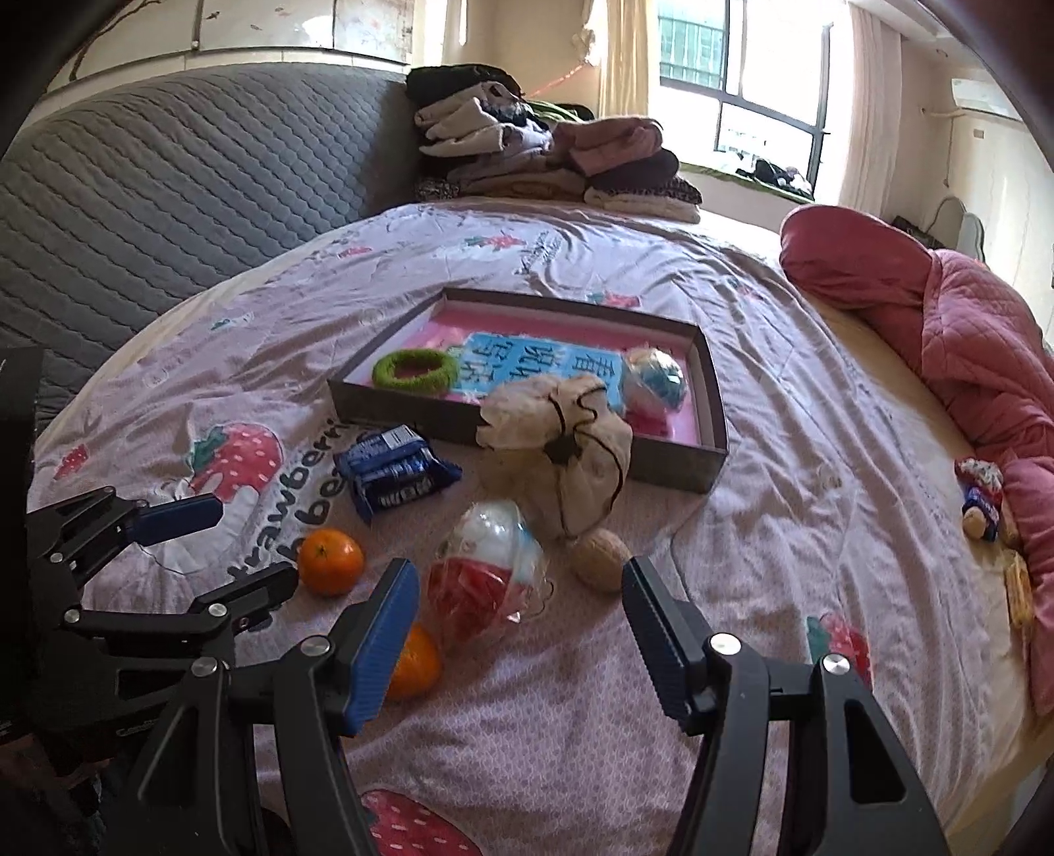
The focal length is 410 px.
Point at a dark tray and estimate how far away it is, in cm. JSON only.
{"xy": [709, 396], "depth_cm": 31.6}
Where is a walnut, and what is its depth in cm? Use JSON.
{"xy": [600, 560], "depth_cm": 19.4}
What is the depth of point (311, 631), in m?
0.18
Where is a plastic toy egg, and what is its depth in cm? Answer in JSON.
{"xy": [488, 570], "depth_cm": 16.4}
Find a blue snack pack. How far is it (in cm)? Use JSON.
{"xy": [392, 475], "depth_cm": 22.7}
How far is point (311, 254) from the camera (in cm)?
66.4
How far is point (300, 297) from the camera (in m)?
0.50
